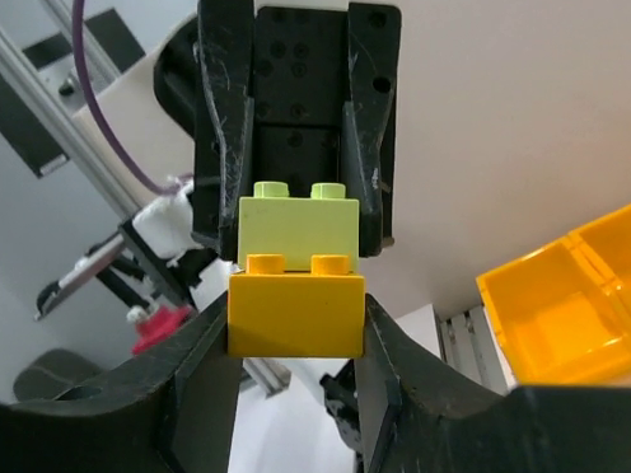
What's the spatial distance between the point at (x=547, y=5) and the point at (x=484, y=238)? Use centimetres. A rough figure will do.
I'd say 32 centimetres.
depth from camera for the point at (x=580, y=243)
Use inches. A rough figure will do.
Somewhere near 23 inches.
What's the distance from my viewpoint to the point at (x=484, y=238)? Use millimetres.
735 millimetres.
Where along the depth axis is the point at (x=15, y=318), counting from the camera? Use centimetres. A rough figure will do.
Depth: 257 centimetres.
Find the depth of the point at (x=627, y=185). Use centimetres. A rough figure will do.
Estimated at 68 centimetres.
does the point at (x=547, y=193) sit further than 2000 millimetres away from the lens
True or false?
False
